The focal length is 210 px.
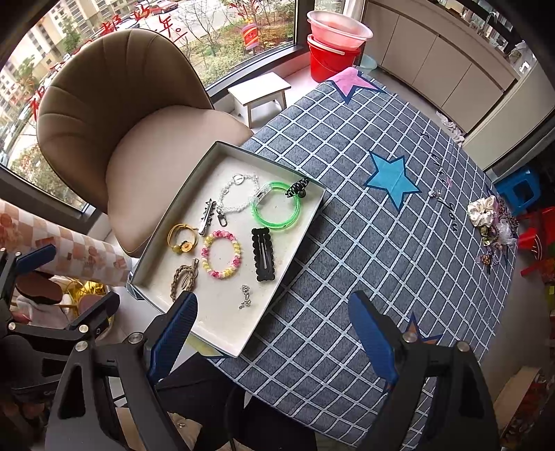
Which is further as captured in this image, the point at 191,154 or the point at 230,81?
the point at 230,81

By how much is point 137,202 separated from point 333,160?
499 millimetres

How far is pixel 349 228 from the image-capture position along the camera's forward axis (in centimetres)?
34.0

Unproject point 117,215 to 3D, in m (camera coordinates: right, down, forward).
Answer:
(-0.443, -0.061, 0.492)

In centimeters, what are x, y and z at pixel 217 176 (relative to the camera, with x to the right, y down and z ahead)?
(-9.8, -10.7, 36.3)

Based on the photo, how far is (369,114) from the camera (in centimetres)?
40.0

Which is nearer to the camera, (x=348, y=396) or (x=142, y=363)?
(x=142, y=363)

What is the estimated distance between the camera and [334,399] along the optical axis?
0.27 metres

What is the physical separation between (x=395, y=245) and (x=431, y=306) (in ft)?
0.47

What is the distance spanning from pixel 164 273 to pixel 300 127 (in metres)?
0.38

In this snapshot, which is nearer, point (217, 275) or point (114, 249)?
point (217, 275)

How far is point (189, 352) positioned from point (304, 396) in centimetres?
72.3

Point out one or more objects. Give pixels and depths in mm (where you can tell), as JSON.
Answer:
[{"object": "small silver charm", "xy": [246, 294], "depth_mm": 315}, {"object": "green bangle", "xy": [276, 207]}, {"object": "black hair clip", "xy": [264, 254], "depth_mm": 325}, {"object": "pink-yellow bead bracelet", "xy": [222, 255]}, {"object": "shallow white tray", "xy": [305, 222]}, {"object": "white scrunchie", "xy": [479, 212]}]

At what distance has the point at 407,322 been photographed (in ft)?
0.98

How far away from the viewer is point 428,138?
389 millimetres

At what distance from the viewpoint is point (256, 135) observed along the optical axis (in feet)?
1.26

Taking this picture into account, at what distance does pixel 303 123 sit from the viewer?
392mm

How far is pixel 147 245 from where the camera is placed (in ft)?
1.00
